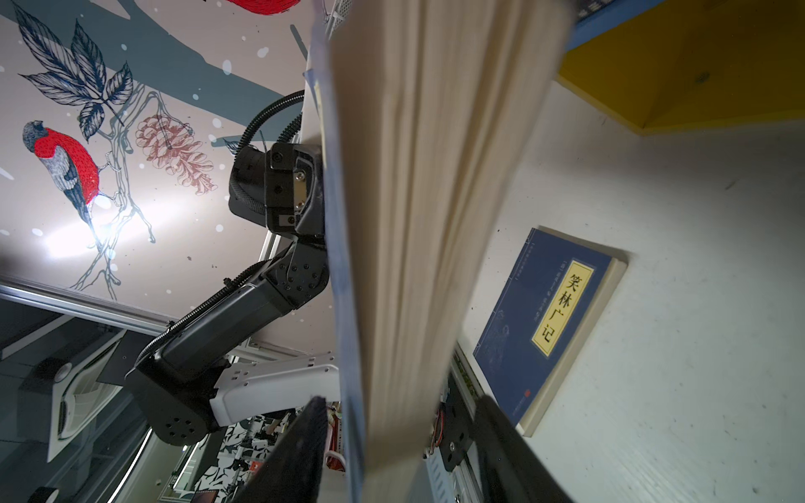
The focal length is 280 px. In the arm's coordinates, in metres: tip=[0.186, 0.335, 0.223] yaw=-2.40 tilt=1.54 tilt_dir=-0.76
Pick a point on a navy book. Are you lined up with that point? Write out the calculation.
Navy book: pixel (566, 276)
Going straight down, the gripper lands: below the picture
Offset right in the picture ≈ 0.001 m
Offset up in the picture ≈ 0.181 m
Picture right, in the arm's axes = (cos(yaw), sin(yaw)) = (cos(-2.40), sin(-2.40)) = (-0.737, -0.675)
Picture up, in the arm's axes = (-sin(yaw), cos(yaw)) = (0.675, -0.737)
Move = offset right × picture right + offset up × picture up = 0.001 × (-0.737, -0.675) + 0.181 × (0.675, -0.737) = (0.121, -0.134) m
Target = tip + move = (0.186, 0.335) + (0.121, -0.134) = (0.307, 0.201) m
Length of the move = √(0.121² + (-0.134)²) = 0.181 m
Lined up (within 0.02 m)? 0.181 ≥ 0.02, so no
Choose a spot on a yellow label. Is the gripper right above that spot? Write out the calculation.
Yellow label: pixel (557, 315)
Going straight down, the gripper lands: below the picture
Offset right in the picture ≈ -0.030 m
Offset up in the picture ≈ 0.157 m
Picture right, in the arm's axes = (cos(yaw), sin(yaw)) = (cos(-2.40), sin(-2.40)) = (-0.737, -0.675)
Picture up, in the arm's axes = (-sin(yaw), cos(yaw)) = (0.675, -0.737)
Move = offset right × picture right + offset up × picture up = -0.030 × (-0.737, -0.675) + 0.157 × (0.675, -0.737) = (0.128, -0.095) m
Target = tip + move = (0.186, 0.335) + (0.128, -0.095) = (0.314, 0.240) m
Length of the move = √(0.128² + (-0.095)²) = 0.159 m
Lined up (within 0.02 m)? 0.159 ≥ 0.02, so no
